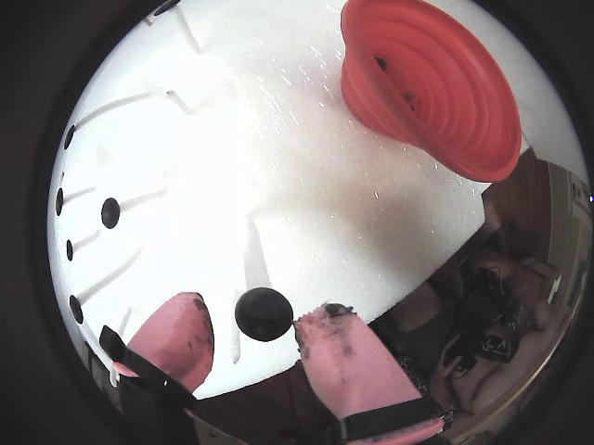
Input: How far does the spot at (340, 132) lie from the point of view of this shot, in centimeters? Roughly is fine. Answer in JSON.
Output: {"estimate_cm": 16}
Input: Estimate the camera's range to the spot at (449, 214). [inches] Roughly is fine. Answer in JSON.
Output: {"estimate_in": 6}
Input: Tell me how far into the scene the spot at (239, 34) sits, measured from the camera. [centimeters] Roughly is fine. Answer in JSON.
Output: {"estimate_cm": 16}
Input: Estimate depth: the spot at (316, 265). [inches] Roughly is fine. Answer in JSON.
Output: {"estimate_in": 6}
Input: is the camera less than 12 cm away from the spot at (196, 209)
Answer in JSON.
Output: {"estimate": false}
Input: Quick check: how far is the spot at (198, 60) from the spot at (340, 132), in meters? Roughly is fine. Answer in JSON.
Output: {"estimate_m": 0.08}
